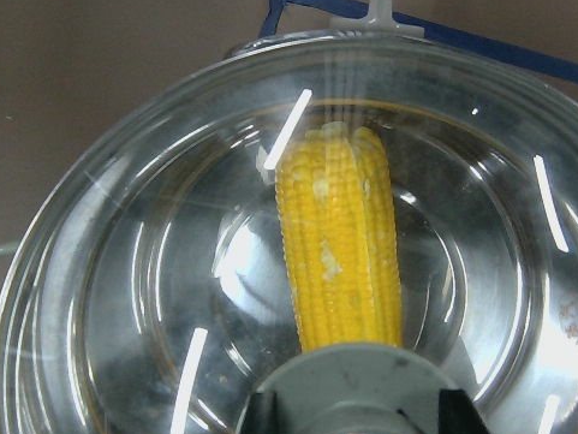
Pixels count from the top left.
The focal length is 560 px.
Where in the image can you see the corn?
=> x=338, y=244
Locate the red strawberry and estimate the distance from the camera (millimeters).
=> not in the image
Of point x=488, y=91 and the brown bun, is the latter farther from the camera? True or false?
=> can't see any brown bun
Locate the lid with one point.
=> x=506, y=233
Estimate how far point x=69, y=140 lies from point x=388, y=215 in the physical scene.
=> about 198 mm
